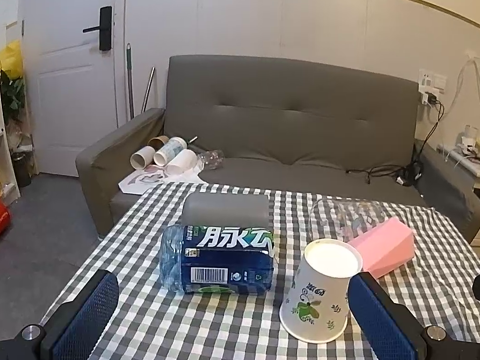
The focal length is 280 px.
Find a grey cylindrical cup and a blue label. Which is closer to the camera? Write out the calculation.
Grey cylindrical cup: at (227, 212), depth ≈ 32.3 cm
Blue label: at (218, 258), depth ≈ 25.7 cm
Comparison: 25.7 < 32.3
Answer: blue label
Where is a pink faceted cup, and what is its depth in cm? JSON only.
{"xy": [384, 246], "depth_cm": 28.3}
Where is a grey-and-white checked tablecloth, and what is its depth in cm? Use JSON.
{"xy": [225, 356], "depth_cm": 22.0}
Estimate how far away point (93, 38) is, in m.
1.25
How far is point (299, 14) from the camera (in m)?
1.05
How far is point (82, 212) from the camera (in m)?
1.35
